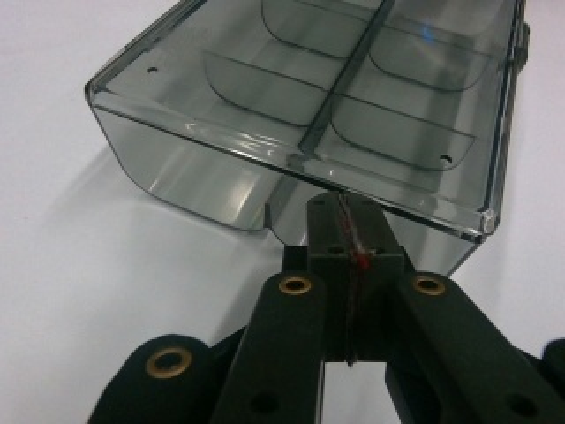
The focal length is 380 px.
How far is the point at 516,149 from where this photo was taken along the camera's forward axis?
0.175m

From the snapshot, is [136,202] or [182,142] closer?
[182,142]

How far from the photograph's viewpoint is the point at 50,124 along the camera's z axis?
0.570 feet

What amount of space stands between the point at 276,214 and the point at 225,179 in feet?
0.065

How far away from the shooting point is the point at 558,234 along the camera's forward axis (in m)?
0.149

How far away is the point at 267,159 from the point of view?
10.4 centimetres

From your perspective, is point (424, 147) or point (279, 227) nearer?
point (279, 227)

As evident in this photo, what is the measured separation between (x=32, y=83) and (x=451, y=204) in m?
0.198

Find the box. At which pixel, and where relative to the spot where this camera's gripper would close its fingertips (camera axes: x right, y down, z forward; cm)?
(318, 106), offset (0.1, -5.6, 6.8)

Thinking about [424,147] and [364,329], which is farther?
[424,147]

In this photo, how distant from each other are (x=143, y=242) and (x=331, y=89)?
113 mm

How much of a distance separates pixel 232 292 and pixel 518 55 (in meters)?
0.135

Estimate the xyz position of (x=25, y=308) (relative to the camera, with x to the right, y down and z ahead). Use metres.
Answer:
(-0.083, 0.031, 0.127)

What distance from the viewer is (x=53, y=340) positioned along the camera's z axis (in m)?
0.122

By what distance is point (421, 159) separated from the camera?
6.42 inches

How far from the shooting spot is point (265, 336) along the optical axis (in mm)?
58

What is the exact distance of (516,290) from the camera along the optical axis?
134mm

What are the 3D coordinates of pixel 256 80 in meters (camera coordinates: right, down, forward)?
(-0.012, -0.066, 0.191)
